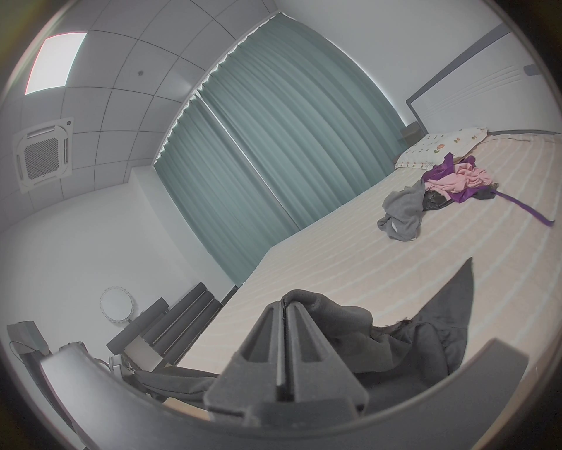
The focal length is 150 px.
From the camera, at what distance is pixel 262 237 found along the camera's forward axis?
83.70 inches

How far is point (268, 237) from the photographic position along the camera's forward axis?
209.8cm

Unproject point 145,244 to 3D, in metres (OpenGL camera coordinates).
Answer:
(-2.120, -0.301, -1.891)

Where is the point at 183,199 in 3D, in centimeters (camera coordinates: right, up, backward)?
(-168.2, 43.8, -233.5)

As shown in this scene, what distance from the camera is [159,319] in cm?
144.2

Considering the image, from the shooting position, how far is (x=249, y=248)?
7.446ft

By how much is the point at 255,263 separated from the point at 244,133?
184.5cm

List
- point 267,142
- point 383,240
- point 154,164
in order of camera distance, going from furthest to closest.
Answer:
point 154,164 > point 267,142 > point 383,240

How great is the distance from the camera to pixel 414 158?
0.784 m

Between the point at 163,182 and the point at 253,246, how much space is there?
2.132 metres

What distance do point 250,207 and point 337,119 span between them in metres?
1.487

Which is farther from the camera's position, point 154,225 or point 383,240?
point 154,225

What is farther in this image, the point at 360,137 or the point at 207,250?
the point at 207,250

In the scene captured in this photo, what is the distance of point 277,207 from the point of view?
74.74 inches

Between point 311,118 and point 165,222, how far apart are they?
260.1cm

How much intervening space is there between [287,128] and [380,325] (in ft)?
5.978

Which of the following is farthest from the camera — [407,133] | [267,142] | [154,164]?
[154,164]

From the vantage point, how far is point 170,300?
6.015 feet

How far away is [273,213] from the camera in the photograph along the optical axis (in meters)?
1.945

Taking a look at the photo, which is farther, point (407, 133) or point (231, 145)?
point (231, 145)

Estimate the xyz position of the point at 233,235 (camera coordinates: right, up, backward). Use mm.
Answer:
(-722, -154, -2265)

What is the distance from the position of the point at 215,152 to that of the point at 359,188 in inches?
74.35

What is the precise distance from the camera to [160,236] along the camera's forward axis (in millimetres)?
2071
